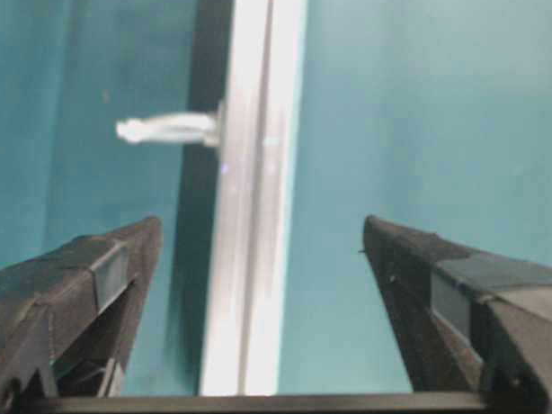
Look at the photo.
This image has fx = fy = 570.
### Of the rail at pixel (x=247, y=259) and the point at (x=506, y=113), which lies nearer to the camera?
Should be the rail at pixel (x=247, y=259).

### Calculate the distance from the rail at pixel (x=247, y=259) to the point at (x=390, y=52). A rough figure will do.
I'd say 16cm.

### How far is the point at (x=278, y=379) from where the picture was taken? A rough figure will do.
About 31cm.

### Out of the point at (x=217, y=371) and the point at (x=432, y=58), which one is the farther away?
My answer is the point at (x=432, y=58).

